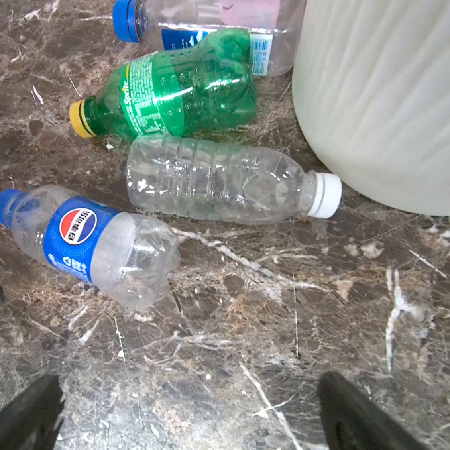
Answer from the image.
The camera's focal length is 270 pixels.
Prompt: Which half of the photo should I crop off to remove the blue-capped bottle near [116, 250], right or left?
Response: left

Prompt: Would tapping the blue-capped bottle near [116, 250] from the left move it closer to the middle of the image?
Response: yes

